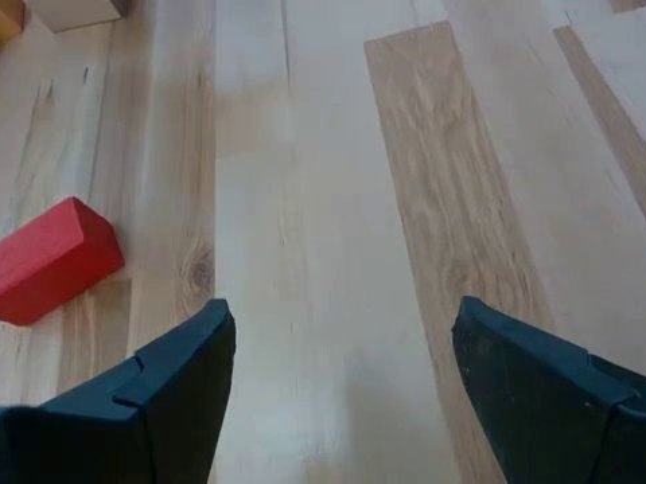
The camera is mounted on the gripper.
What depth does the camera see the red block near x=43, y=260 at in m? 0.189m
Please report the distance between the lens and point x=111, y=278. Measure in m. 0.213m
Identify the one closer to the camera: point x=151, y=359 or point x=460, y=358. point x=151, y=359
